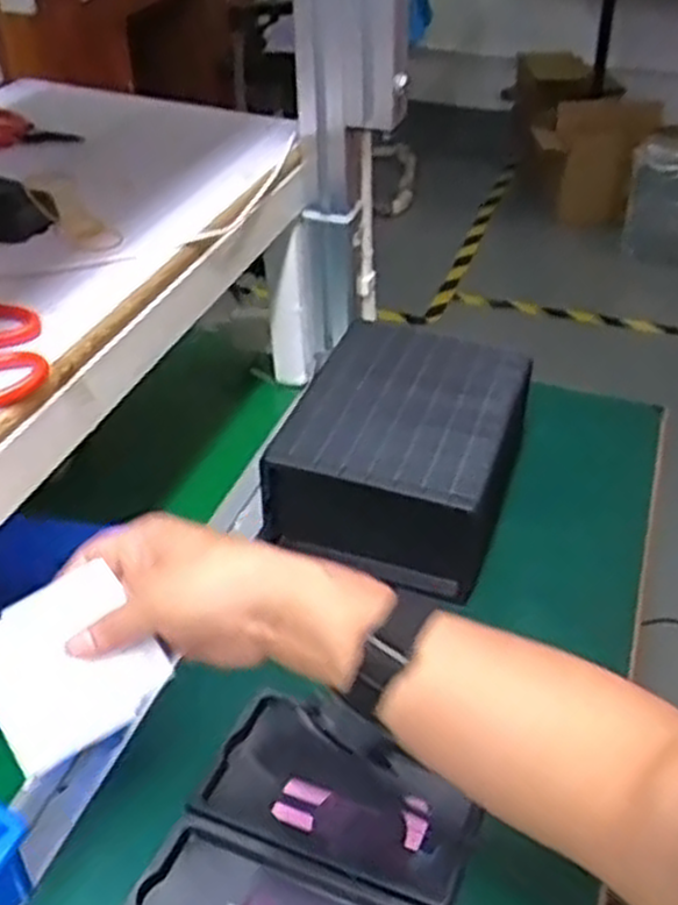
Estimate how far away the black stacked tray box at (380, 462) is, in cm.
73.5
